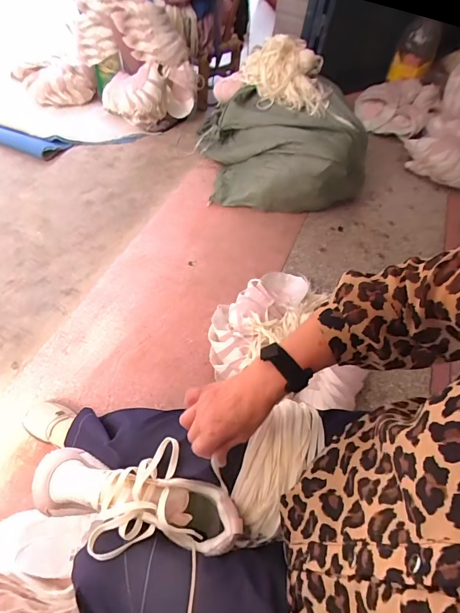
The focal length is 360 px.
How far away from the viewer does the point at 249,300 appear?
3.216 ft

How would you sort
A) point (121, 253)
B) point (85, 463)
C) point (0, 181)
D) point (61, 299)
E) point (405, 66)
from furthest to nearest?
point (405, 66) > point (0, 181) > point (121, 253) > point (61, 299) > point (85, 463)

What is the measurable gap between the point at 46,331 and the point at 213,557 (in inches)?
31.82

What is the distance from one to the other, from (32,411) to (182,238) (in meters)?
0.70

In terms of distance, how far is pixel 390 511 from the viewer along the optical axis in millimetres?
277

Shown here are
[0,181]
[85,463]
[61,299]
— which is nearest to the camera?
[85,463]

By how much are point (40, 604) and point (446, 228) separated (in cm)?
173.1

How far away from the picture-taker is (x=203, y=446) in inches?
15.54

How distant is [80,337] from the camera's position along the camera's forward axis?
100.4 cm

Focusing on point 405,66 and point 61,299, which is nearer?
point 61,299

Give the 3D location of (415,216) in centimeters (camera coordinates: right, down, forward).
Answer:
(77.0, -37.3, 147.8)

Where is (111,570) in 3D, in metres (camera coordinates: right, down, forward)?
(-0.128, 0.284, 0.383)

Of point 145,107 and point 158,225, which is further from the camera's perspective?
point 145,107

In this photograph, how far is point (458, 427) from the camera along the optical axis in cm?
23.3

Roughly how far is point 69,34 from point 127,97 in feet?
1.98

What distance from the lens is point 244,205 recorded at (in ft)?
4.37

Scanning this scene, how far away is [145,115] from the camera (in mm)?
1531

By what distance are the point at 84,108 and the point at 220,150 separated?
2.398 ft

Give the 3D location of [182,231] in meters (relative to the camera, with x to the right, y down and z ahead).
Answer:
(-0.170, -0.270, 1.272)

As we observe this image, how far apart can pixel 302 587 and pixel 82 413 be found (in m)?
0.48

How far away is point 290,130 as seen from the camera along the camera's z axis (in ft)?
4.16

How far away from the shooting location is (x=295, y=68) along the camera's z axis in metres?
1.27

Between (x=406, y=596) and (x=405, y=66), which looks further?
(x=405, y=66)
